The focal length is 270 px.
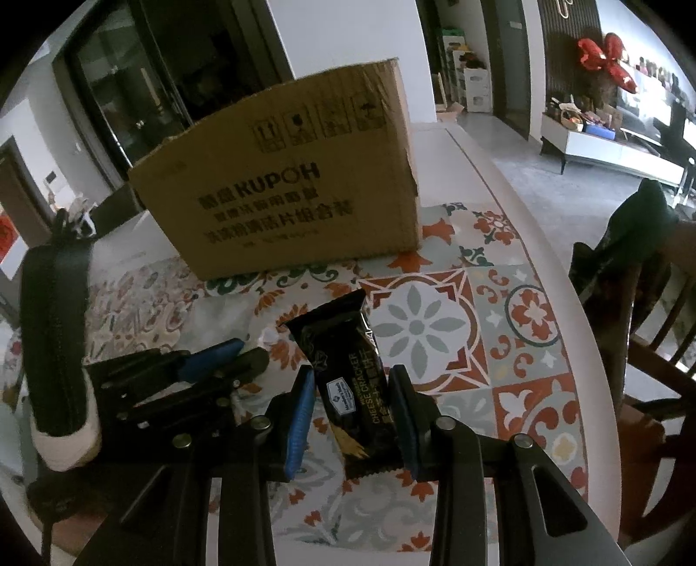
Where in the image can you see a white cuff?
[71,444]

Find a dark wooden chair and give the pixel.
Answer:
(644, 348)

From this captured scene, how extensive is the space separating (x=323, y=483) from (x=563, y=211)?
1.782 meters

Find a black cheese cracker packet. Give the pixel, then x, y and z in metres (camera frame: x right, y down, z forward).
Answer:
[348,370], at (-0.002, 0.030, 0.111)

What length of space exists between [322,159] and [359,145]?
2.6cm

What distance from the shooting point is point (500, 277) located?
0.188 m

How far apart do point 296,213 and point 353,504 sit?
0.197m

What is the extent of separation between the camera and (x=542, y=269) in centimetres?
18.1

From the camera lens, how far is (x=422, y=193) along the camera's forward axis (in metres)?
0.275

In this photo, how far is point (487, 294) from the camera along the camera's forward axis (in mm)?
182

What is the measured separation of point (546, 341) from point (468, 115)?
3.316 meters

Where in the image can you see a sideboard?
(609,153)

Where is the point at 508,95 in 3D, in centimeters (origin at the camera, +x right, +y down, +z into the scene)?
(167.8, -220.0, 188.3)

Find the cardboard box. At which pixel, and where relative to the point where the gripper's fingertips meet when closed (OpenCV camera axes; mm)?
(287, 192), offset (-47, -112, 45)

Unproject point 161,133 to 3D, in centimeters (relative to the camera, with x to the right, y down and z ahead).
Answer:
(-118.0, -102.7, 109.6)

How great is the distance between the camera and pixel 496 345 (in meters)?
0.158

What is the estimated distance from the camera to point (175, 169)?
0.154 m

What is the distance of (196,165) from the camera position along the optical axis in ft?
0.504

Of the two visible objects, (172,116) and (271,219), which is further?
(172,116)

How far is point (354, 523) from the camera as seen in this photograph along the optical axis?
11.3cm

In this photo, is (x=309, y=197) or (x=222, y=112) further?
(x=309, y=197)
